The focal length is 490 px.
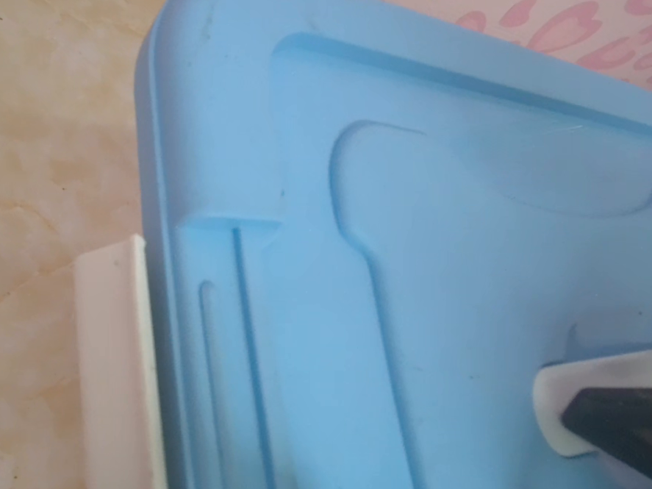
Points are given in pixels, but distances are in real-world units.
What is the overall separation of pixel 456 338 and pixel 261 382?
63 millimetres

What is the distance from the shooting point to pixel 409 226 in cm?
14.2

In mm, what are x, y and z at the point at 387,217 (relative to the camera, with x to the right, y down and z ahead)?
(14, -6, 137)

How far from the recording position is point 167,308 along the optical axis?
0.094 m

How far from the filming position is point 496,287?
15.8 centimetres

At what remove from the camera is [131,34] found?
0.319 m

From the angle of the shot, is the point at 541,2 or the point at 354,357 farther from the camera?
the point at 541,2

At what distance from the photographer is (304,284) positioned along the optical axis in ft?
0.376

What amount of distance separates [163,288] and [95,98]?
240 millimetres

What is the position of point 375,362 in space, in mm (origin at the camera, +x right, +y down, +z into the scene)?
(10, 26, 121)

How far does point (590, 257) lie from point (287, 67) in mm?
129

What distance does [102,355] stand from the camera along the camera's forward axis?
0.293 feet

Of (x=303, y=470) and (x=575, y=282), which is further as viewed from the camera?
(x=575, y=282)

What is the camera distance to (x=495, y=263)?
0.529ft

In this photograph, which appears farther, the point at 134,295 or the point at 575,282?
the point at 575,282

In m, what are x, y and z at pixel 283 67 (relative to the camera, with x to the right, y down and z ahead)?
(-0.012, -0.042, 0.130)

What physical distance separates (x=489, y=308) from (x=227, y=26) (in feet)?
0.330

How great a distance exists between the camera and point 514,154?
7.41 inches

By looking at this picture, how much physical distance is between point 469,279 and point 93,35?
0.910 feet

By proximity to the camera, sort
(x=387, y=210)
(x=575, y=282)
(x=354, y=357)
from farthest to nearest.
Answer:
(x=575, y=282), (x=387, y=210), (x=354, y=357)

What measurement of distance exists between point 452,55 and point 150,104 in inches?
4.18

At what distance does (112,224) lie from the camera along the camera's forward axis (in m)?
0.268

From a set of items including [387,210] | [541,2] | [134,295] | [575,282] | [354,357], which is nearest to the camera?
[134,295]
